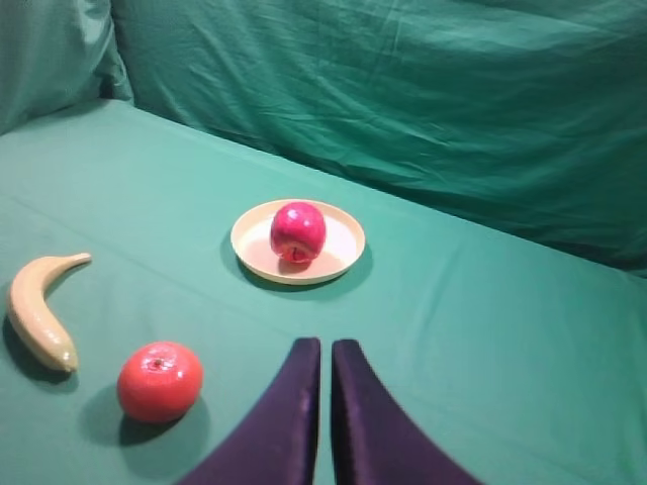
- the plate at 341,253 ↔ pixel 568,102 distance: 0.363 meters.
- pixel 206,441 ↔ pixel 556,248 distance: 0.597 meters.
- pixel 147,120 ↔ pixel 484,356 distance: 0.768 meters.
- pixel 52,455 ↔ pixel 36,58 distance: 0.714 meters.
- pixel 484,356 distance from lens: 0.570 meters.
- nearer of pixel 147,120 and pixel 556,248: Pixel 556,248.
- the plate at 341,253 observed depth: 0.686 meters.
